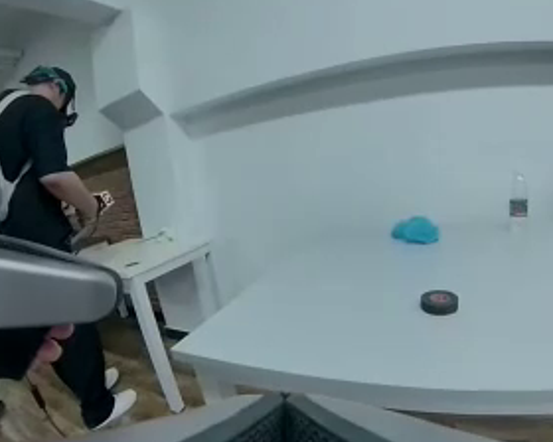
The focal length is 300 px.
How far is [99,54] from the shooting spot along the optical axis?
1.56m

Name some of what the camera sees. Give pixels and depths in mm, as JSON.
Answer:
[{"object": "tape", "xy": [441, 304], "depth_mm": 495}]

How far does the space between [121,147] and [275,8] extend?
54.60 inches

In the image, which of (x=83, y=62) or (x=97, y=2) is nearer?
(x=97, y=2)

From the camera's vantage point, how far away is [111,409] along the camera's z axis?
1191 mm

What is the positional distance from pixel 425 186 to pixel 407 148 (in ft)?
0.61

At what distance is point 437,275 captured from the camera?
666mm

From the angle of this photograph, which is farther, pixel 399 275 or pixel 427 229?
pixel 427 229

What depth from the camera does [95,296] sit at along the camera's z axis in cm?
12.2

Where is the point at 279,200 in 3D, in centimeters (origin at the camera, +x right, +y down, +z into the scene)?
(1.5, -11.0, 157.7)

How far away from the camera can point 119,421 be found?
119.2 cm

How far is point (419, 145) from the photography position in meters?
1.23

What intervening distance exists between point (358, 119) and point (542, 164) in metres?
0.84

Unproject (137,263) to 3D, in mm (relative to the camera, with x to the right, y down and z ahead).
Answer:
(-649, 188, 1314)

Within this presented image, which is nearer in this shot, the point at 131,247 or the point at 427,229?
the point at 427,229

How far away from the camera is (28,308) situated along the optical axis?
98 mm

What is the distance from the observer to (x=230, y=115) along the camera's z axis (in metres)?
1.61

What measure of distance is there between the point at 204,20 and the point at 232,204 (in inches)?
39.83
